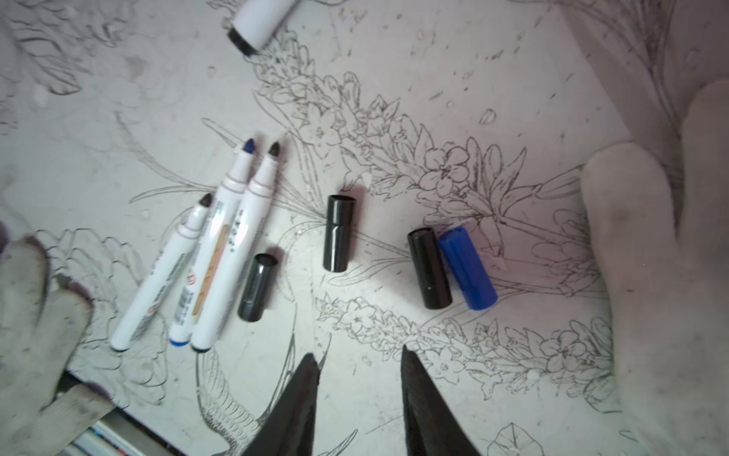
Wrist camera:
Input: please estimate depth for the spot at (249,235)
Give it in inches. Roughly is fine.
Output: 5 in
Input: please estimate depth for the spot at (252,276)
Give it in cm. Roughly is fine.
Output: 14 cm
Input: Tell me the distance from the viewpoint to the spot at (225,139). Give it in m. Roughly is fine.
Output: 0.13 m
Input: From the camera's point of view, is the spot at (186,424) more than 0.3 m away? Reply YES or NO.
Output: NO
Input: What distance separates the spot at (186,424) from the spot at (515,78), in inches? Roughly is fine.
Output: 11 in
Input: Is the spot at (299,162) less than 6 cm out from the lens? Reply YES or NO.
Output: NO
